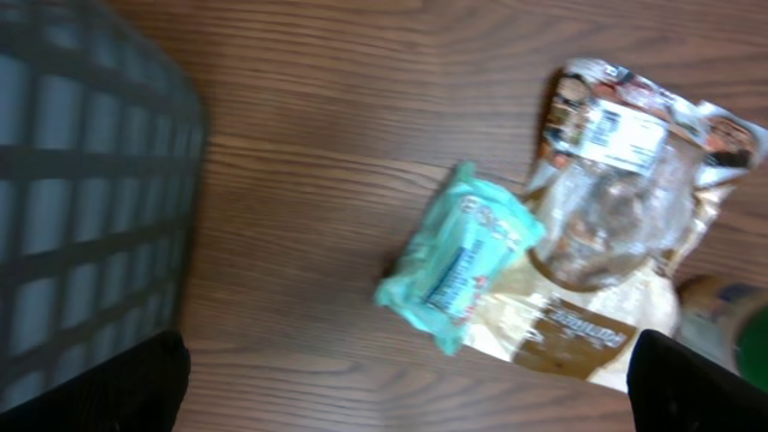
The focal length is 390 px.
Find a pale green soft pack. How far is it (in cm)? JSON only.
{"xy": [478, 232], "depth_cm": 27.4}
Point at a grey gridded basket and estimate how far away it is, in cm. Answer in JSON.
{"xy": [121, 82], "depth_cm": 18.1}
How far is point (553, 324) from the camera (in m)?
0.281
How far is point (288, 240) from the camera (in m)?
0.303
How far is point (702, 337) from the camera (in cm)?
27.0
